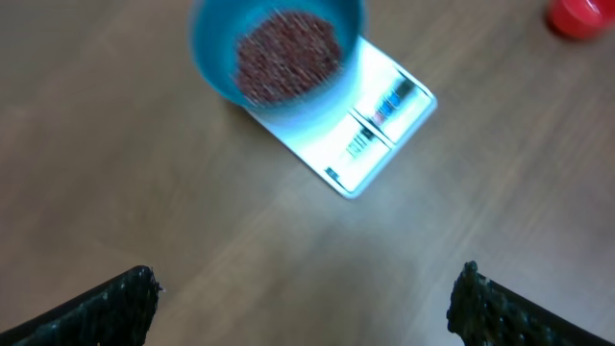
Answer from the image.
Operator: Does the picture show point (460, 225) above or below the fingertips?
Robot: Above
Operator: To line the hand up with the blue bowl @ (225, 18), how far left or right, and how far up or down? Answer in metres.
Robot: 0.090 m to the left / 0.075 m up
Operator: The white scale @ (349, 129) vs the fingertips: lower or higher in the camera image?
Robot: Higher
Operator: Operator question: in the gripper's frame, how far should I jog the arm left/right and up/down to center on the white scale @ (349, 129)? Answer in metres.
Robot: 0.045 m to the right / 0.036 m down
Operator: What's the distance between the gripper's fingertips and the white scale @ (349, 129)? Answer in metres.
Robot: 0.271 m
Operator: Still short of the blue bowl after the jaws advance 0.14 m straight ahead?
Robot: Yes
